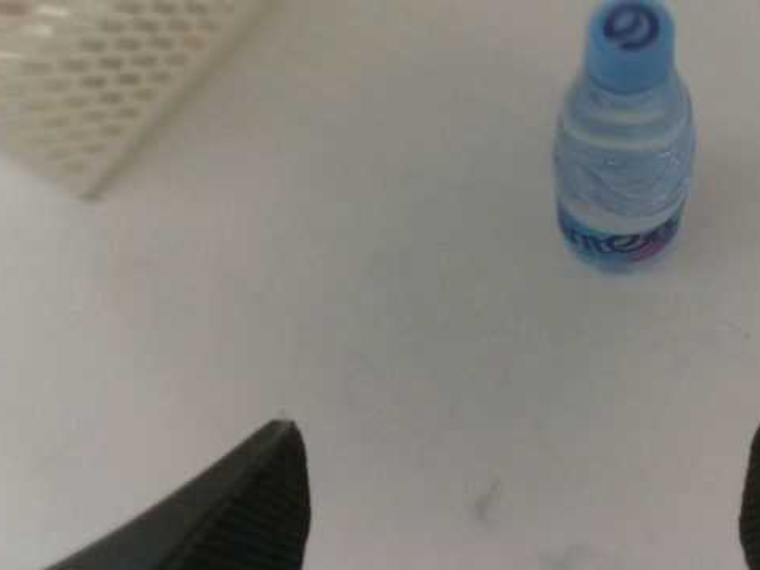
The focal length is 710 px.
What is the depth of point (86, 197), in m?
0.45
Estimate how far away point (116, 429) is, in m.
0.39
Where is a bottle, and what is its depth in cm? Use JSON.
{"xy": [624, 151], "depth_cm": 28.7}
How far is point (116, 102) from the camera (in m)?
0.44
